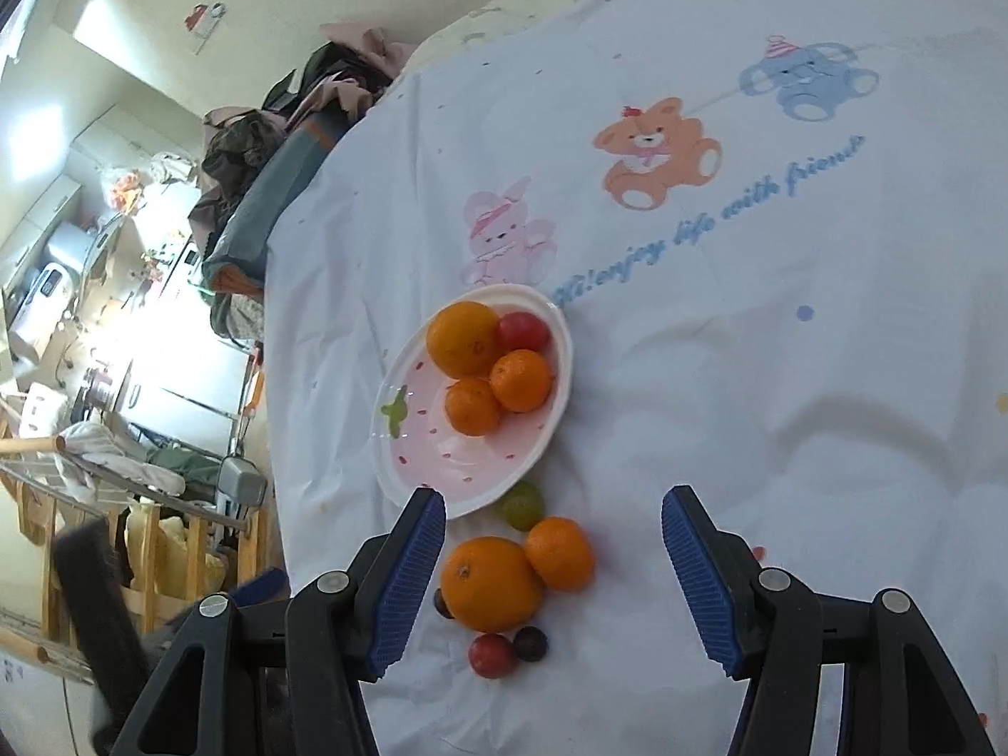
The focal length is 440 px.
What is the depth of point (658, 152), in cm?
32.7
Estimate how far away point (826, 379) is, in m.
0.199
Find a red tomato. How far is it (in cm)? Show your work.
Pixel: (525, 332)
Edge pixels: (498, 330), (550, 333)
Span in pixels = sqrt((550 - 498)^2 + (333 - 330)^2) = 52 px
Real span: about 3.9 cm
Depth = focal length * real span / span in pixels = 440 * 3.9 / 52 = 33.0 cm
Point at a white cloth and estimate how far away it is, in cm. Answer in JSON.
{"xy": [821, 338], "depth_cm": 20.8}
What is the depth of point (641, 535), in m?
0.231
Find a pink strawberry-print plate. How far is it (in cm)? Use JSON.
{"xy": [429, 459], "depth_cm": 34.9}
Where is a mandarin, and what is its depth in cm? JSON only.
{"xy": [561, 553], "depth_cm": 22.7}
